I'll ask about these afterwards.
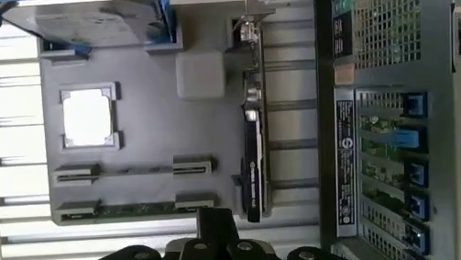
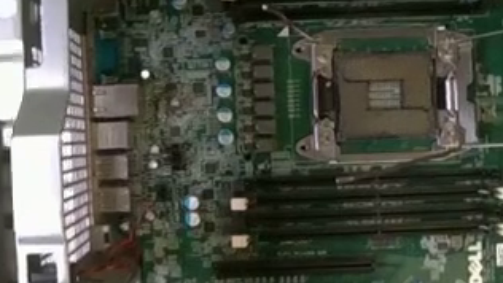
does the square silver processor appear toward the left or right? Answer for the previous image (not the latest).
left

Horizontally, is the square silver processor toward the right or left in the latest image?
right

